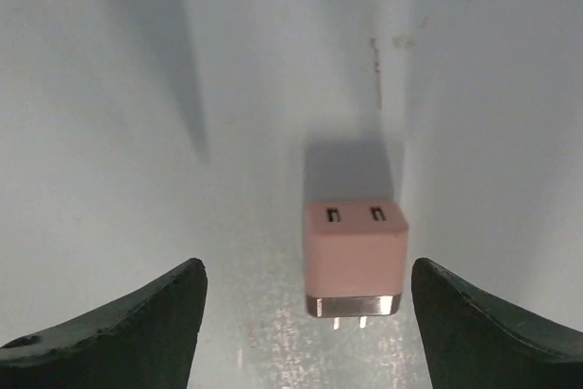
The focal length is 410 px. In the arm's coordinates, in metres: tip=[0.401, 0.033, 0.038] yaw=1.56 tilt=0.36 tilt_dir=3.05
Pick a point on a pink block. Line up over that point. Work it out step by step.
Pink block: pixel (357, 230)
Where the gripper would land: (306, 247)
Offset right in the picture ~ 0.020 m
Offset up in the picture ~ 0.008 m
Picture right, in the arm's axes = (cos(yaw), sin(yaw)) = (cos(1.56), sin(1.56)) = (0.011, 1.000)
Picture up, in the arm's axes = (-sin(yaw), cos(yaw)) = (-1.000, 0.011)
Move = offset right * picture right + offset up * picture up = 0.020 * (0.011, 1.000) + 0.008 * (-1.000, 0.011) = (-0.008, 0.020) m
Goal = tip + move = (0.401, 0.033) + (-0.008, 0.020) = (0.393, 0.053) m
Length of the move = sqrt((-0.008)**2 + 0.020**2) = 0.022 m
Lined up already (within 0.02 m)? 0.022 >= 0.02, so no
